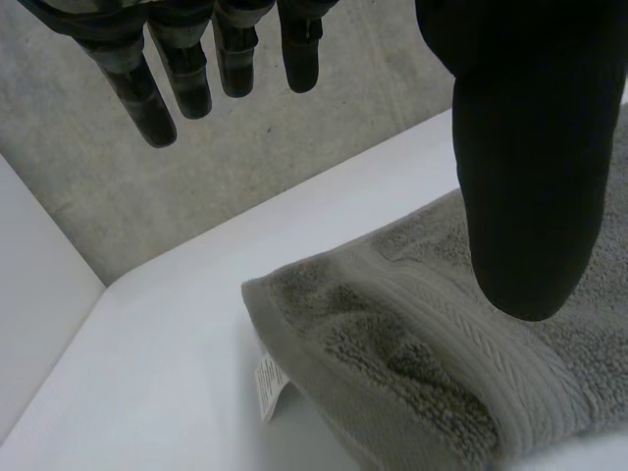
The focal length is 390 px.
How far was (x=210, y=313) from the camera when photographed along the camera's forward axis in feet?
1.244

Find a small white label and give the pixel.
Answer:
(267,386)

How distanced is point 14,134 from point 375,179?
1.696 ft

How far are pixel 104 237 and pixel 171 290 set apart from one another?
22.3 centimetres

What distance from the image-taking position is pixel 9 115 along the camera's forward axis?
0.537m

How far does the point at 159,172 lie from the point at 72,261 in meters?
0.186

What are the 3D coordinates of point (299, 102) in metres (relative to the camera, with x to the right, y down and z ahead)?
(-0.024, -0.217, 0.611)

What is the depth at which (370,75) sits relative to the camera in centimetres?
61.9

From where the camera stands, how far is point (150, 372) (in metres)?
0.327

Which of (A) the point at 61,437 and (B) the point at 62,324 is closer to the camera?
(A) the point at 61,437

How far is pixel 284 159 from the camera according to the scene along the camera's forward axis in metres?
0.635

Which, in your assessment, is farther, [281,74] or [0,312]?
[281,74]

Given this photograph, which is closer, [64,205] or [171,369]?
[171,369]

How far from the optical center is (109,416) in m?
0.296

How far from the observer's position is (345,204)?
1.616ft

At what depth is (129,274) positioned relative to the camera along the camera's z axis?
2.047ft

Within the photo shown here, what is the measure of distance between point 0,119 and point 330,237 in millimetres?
500

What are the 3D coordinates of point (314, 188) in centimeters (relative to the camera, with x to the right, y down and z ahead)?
(-0.1, -7.7, 59.6)
